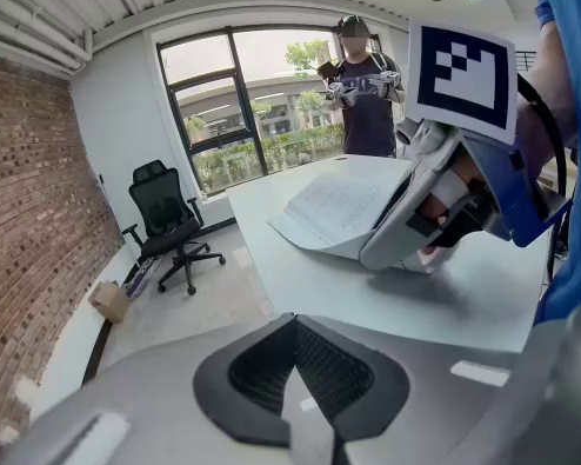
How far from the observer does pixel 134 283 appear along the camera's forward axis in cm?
152.2

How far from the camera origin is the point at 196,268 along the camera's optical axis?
1615 mm

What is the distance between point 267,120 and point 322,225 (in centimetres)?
253.5

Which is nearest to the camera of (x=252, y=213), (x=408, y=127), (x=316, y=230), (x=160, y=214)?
(x=408, y=127)

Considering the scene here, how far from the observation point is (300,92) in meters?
2.225

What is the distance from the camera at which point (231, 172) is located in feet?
7.687

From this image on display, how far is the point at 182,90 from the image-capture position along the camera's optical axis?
165.9 centimetres

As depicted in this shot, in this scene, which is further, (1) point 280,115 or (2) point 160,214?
(1) point 280,115

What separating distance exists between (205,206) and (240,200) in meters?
1.829

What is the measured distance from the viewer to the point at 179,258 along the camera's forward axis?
1465 millimetres

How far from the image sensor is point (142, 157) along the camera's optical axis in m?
1.597

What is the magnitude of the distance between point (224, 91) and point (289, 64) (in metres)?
1.054

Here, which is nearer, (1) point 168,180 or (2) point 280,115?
(1) point 168,180

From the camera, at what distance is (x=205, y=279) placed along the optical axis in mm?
1463

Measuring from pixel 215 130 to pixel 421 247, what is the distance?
2.583 meters

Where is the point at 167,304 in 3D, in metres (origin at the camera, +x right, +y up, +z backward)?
(-1.037, -0.611, -1.274)

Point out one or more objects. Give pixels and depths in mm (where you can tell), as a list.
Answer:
- black office chair (162, 219): 1500 mm
- person (361, 85)
- book (328, 200)

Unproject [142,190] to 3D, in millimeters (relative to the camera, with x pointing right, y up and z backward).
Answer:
(-1426, 403, -1404)
